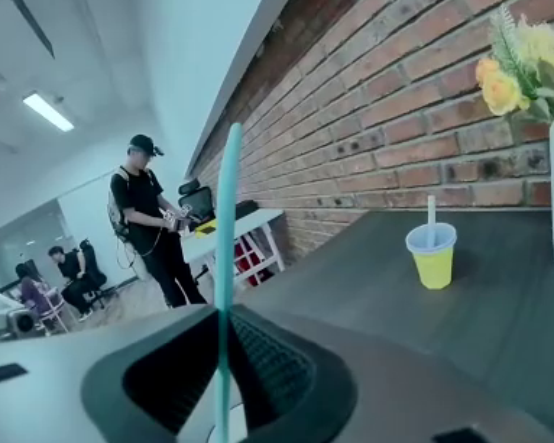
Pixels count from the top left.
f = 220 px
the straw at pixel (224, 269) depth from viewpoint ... 10.1 centimeters.
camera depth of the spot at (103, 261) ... 331.1 centimeters.
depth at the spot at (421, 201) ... 55.8 centimeters.
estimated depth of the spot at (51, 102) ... 159.6 centimeters.
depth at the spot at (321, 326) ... 35.6 centimeters.
